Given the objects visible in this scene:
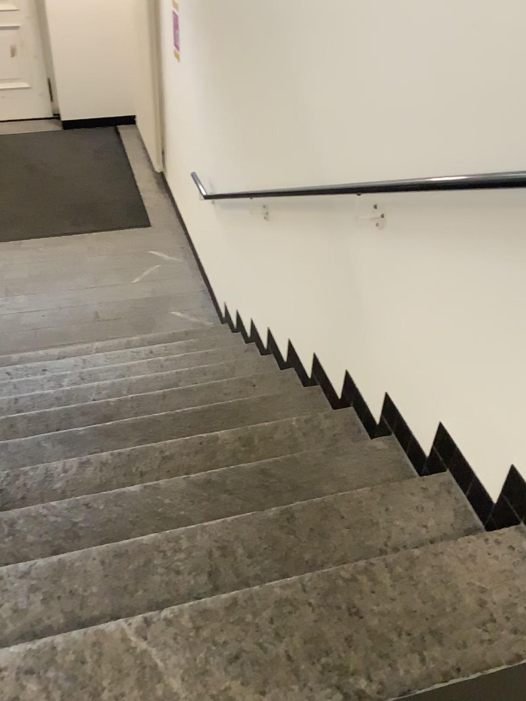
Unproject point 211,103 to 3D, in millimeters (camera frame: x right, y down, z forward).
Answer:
(-309, -1476, 4267)

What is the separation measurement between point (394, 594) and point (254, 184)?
2.47 meters

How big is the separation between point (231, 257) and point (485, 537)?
2.91 m

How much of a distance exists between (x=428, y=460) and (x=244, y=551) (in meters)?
0.66

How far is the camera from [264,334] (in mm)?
3754

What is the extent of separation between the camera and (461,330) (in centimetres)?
184

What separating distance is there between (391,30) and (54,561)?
166 centimetres

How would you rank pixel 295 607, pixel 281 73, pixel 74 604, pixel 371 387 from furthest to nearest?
pixel 281 73
pixel 371 387
pixel 74 604
pixel 295 607

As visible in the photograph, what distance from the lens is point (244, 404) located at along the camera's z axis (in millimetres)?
2913

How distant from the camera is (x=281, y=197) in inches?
125

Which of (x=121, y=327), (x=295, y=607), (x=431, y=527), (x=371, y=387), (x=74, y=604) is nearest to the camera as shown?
(x=295, y=607)

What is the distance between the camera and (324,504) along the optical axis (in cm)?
192

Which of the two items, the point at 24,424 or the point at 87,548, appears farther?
the point at 24,424

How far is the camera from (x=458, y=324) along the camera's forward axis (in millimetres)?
1850

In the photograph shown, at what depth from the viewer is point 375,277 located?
92.1 inches

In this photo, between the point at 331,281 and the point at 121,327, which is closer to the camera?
the point at 331,281

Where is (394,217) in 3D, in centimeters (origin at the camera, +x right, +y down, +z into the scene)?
(40, -40, 214)

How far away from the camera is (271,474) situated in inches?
86.3

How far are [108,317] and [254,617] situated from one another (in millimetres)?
3490

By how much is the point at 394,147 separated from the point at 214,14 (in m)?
2.41

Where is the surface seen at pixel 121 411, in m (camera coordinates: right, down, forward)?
(-0.59, 0.25, 2.95)

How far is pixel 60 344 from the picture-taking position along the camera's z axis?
14.1 feet

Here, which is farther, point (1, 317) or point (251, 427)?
point (1, 317)
